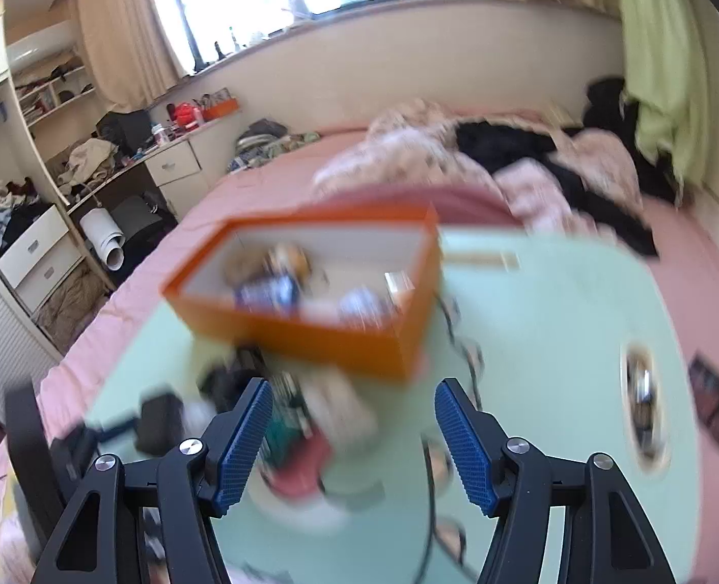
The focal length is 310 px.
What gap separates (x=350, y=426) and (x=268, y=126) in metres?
1.438

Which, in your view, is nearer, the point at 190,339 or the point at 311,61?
the point at 190,339

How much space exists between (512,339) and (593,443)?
106 millimetres

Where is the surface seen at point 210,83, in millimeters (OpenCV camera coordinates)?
(-725, -1046, 1166)

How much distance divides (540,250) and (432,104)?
3.470 ft

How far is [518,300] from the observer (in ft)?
0.817

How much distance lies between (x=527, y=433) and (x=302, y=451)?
0.153 meters

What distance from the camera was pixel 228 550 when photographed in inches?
5.60

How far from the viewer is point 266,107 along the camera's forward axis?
1.241 metres

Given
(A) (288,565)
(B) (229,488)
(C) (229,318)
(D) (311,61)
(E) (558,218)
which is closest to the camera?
(B) (229,488)

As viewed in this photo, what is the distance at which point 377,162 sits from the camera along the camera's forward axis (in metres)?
0.537

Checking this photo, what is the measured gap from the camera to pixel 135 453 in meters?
0.204

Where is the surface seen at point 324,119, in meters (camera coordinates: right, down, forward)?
(-0.153, -0.777, 1.249)

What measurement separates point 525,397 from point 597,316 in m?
0.107

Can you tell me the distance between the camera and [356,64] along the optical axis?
3.466 feet

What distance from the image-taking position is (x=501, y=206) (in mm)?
387

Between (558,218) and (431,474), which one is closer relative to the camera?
(431,474)

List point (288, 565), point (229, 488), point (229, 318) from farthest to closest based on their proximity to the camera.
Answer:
1. point (229, 318)
2. point (288, 565)
3. point (229, 488)

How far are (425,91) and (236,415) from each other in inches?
53.59

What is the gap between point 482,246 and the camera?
0.315 m

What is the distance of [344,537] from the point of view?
14.6 cm

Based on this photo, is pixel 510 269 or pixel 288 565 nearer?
pixel 288 565

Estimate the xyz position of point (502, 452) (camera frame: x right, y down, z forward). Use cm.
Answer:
(3.8, 4.2, 6.9)
